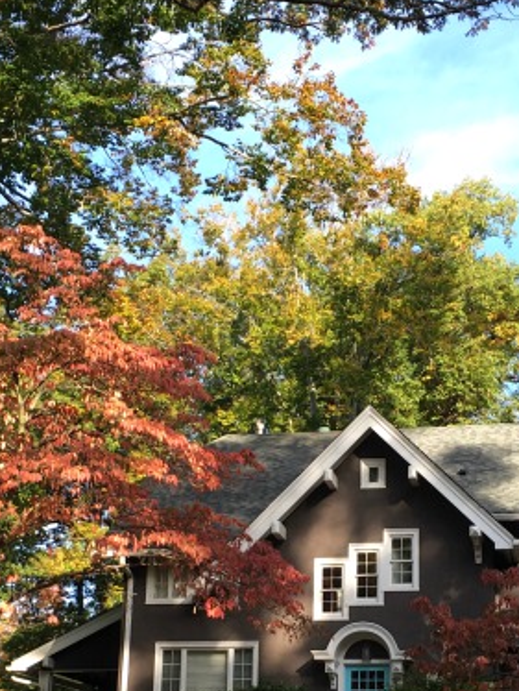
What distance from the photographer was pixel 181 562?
1567cm

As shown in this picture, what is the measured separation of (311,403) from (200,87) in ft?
55.1

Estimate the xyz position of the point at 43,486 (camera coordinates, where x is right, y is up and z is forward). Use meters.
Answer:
(-2.72, -1.79, 13.28)

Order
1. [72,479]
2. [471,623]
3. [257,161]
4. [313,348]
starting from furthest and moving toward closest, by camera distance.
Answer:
[313,348], [257,161], [471,623], [72,479]

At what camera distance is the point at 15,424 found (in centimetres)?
1333

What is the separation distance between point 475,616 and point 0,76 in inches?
501

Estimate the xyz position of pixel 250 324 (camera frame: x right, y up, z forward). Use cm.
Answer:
(-29, 64, 3562)

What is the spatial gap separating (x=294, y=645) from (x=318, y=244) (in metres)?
17.4

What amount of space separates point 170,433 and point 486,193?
25.7 metres

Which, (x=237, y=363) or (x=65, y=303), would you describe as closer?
(x=65, y=303)

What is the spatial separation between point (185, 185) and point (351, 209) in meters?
3.03

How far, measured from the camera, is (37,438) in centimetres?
1353

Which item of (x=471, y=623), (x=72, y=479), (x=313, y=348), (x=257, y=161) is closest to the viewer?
(x=72, y=479)

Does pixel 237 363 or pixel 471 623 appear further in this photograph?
pixel 237 363

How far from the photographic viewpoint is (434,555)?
20897mm

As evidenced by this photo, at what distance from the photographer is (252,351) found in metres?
34.8

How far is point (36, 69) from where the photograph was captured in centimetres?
1757

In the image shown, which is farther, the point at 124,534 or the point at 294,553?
the point at 294,553

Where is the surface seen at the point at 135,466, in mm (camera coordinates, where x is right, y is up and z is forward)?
(-1658, -1634, 14149)

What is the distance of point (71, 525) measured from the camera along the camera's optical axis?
13.4 meters

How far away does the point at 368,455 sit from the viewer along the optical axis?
21.9 metres

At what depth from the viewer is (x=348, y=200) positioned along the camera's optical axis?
19440 mm

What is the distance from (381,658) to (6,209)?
440 inches
